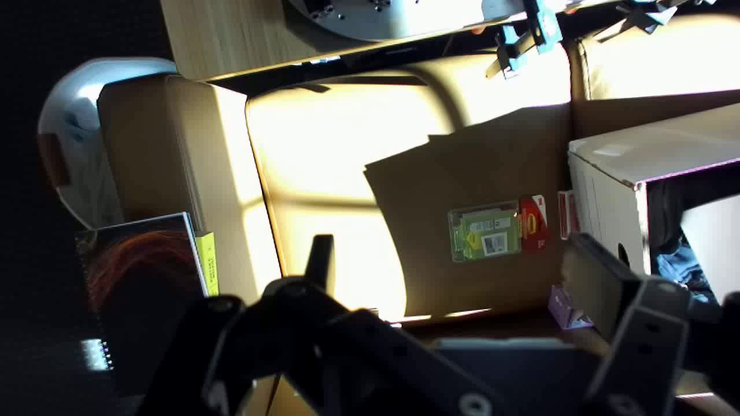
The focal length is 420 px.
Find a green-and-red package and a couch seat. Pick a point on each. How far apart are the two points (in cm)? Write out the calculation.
Green-and-red package: at (491, 231), depth ≈ 74.2 cm
Couch seat: at (323, 138), depth ≈ 74.3 cm
Difference across the image ≈ 33.7 cm
Depth difference = 74.3 - 74.2 = 0.1 cm
Straight-line distance = √(difference across the image² + depth difference²) = √(33.7² + 0.1²) = 33.7 cm
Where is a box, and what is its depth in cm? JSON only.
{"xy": [610, 213], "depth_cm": 58.1}
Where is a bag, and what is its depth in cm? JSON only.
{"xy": [719, 242], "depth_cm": 53.5}
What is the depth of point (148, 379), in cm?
56.0
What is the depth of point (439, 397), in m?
0.07
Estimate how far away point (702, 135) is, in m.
0.56
